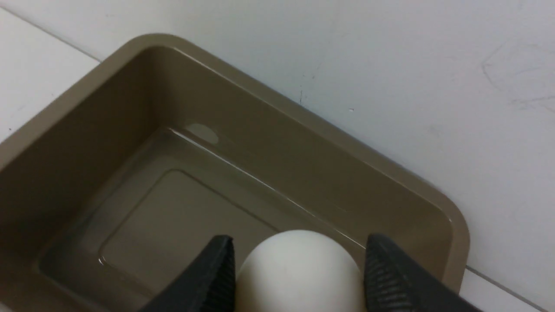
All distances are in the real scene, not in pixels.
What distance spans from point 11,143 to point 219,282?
22.0 centimetres

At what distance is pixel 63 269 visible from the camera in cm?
30.2

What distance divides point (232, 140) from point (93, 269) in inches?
6.15

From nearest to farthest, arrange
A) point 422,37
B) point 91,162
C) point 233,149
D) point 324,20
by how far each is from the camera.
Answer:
point 422,37, point 324,20, point 91,162, point 233,149

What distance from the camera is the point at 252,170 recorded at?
38.2 centimetres

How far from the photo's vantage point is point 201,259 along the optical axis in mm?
99

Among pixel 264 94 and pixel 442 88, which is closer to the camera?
pixel 442 88

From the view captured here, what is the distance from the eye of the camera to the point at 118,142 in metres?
0.338

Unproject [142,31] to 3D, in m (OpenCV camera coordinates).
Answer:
(-0.131, -0.120, 0.359)

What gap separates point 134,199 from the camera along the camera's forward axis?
34.3 centimetres

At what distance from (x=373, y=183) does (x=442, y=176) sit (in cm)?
5.7

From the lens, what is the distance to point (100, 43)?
1.320 ft

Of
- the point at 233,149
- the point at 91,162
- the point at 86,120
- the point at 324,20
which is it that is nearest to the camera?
the point at 324,20

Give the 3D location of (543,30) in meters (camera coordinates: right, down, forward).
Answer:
(0.136, -0.071, 0.209)

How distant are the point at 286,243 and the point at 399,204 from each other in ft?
0.752

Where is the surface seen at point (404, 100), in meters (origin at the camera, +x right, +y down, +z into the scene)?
(0.085, -0.045, 0.284)

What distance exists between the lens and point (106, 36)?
0.390m

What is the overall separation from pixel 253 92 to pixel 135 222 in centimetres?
14.8

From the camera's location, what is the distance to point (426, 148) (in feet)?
1.013

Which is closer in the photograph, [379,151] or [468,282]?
[379,151]

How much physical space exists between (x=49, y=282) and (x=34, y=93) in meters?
0.178

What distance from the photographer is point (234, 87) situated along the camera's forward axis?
1.034ft

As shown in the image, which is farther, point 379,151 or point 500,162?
point 379,151
